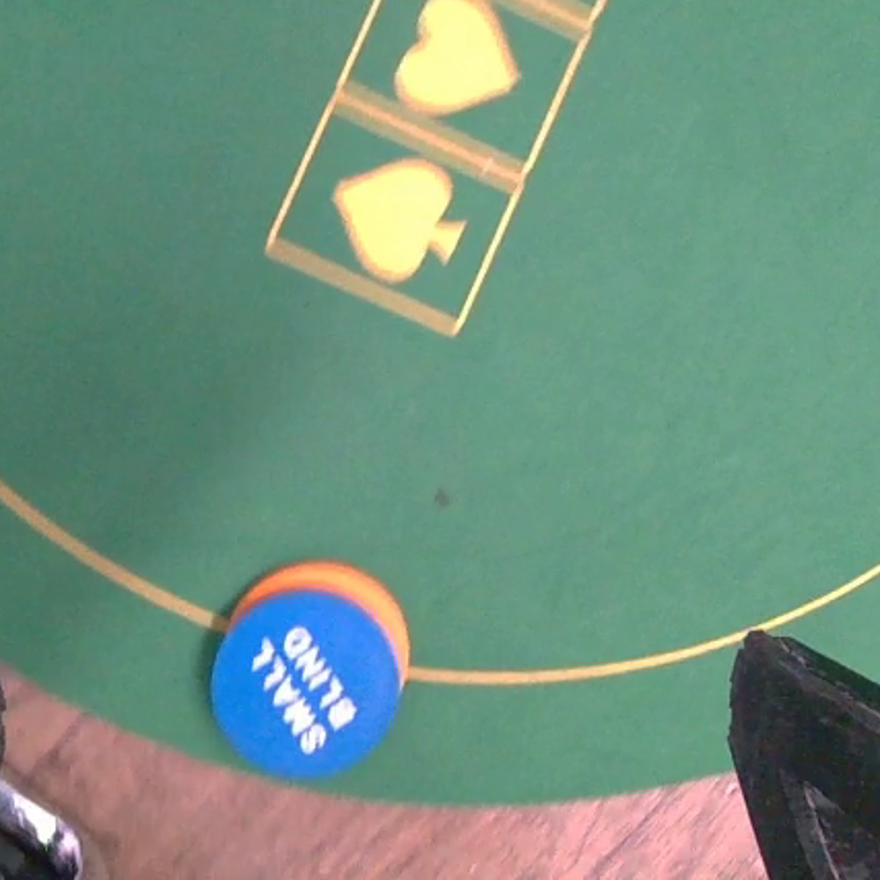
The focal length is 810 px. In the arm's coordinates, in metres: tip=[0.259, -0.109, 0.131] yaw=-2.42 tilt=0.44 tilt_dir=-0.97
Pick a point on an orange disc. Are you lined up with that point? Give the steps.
Orange disc: pixel (318, 576)
Spot straight below the gripper: (341, 524)
Gap right in the image ~ -0.006 m
Gap up in the image ~ -0.013 m
Image right, in the arm's axes = (cos(yaw), sin(yaw)) = (cos(-2.42), sin(-2.42)) = (-0.751, -0.661)
Image up, in the arm's axes = (-sin(yaw), cos(yaw)) = (0.661, -0.751)
Move = gap right * image right + gap up * image up = -0.006 * (-0.751, -0.661) + (-0.013) * (0.661, -0.751) = (-0.004, 0.014) m
Goal = tip + move = (0.259, -0.109) + (-0.004, 0.014) = (0.255, -0.095) m
Length of the move = sqrt((-0.004)**2 + 0.014**2) = 0.015 m
Lined up (within 0.02 m)? 0.015 < 0.02, so yes
